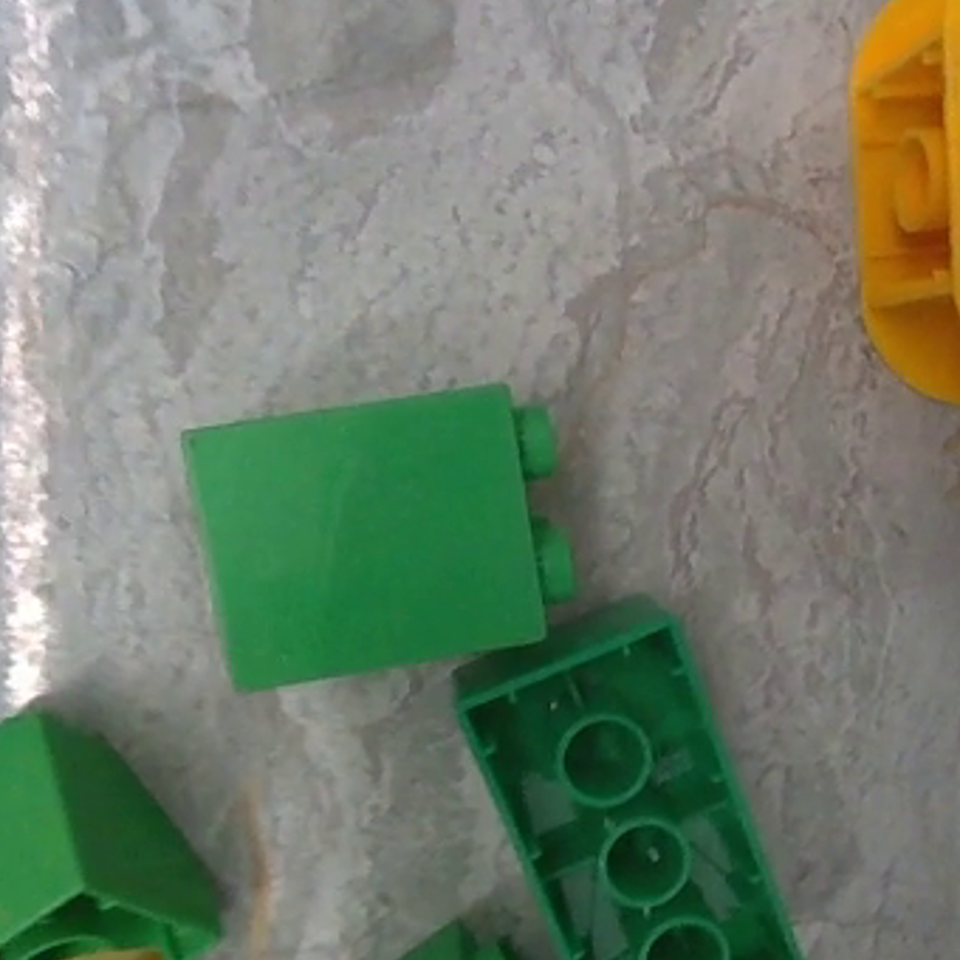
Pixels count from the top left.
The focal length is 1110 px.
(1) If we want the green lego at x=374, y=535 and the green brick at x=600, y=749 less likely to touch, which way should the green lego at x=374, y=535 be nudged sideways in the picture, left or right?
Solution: left
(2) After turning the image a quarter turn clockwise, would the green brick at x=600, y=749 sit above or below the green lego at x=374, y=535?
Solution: below
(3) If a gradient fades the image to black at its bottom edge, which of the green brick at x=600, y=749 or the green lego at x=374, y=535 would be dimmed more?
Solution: the green brick
